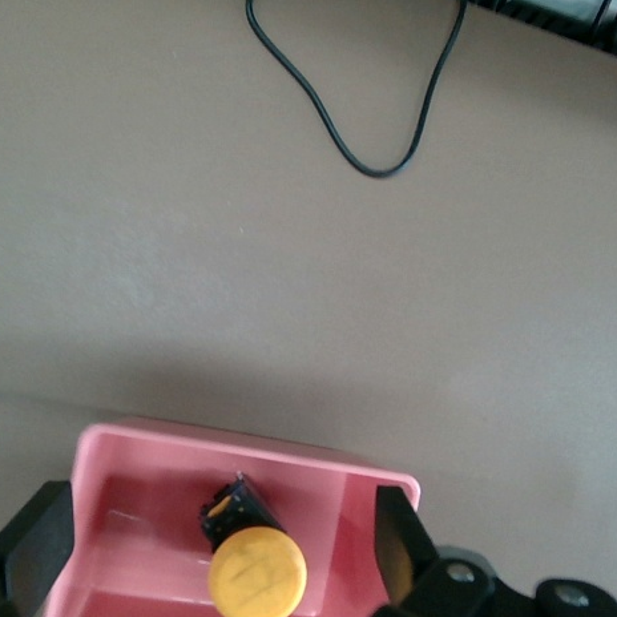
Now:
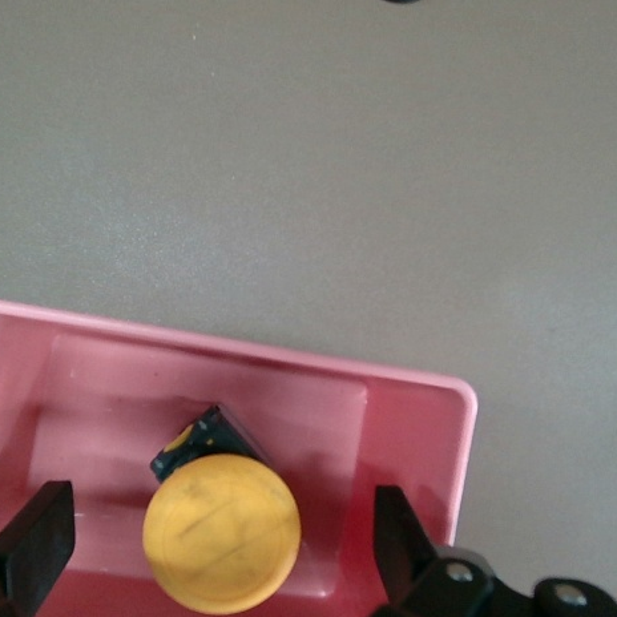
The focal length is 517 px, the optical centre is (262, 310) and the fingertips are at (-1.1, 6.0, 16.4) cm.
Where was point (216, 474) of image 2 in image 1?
[255, 540]
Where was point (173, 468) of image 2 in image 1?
[221, 531]
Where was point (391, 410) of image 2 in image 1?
[364, 486]
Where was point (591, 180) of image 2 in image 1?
[515, 305]
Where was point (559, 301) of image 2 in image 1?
[489, 394]
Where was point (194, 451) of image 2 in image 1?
[231, 516]
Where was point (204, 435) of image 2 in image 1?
[237, 504]
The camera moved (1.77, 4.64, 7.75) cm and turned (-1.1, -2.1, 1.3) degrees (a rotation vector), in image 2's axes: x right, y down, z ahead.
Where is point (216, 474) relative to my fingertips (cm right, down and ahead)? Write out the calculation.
In image 1: (255, 540)
Lens distortion: small
With the camera's turn undone = (255, 540) rotated by (1.1, 2.1, -1.3) degrees = (279, 528)
Parallax in x = 279 − 216 = 63 px
Pixels from centre = 279 − 262 = 17 px
Depth = (focal length × move right − pixels from centre × move ahead) / parallax = (517 × 1.77 − 17 × 7.75) / 63 = (915.09 − 131.75) / 63 = 783.34 / 63 = 12.4 cm
Right of the camera = (x − centre x) × depth / focal length = (216 − 262) × 12.4 / 517 = -1.1 cm
Down from the camera = (y − centre y) × depth / focal length = (474 − 310) × 12.4 / 517 = 3.9 cm
Offset = (right, down, depth) − fingertips = (-1.1, 3.9, 12.4) − (-1.1, 6.0, 16.4) = (0.0, -2.1, -4.0) cm
Would the fingertips close on that exact spot? no
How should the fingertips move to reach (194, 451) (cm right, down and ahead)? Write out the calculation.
In image 1: (231, 516)
Lens distortion: small
With the camera's turn undone = (231, 516) rotated by (1.1, 2.1, -1.3) degrees = (255, 505)
Parallax in x = 255 − 194 = 61 px
Pixels from centre = 255 − 262 = -7 px
Depth = (focal length × move right − pixels from centre × move ahead) / parallax = (517 × 1.77 − (-7) × 7.75) / 61 = (915.09 − (-54.25)) / 61 = 969.34 / 61 = 15.9 cm
Right of the camera = (x − centre x) × depth / focal length = (194 − 262) × 15.9 / 517 = -2.1 cm
Down from the camera = (y − centre y) × depth / focal length = (451 − 310) × 15.9 / 517 = 4.3 cm
Offset = (right, down, depth) − fingertips = (-2.1, 4.3, 15.9) − (-1.1, 6.0, 16.4) = (-1.0, -1.7, -0.5) cm
Would the fingertips close on that exact spot? maybe
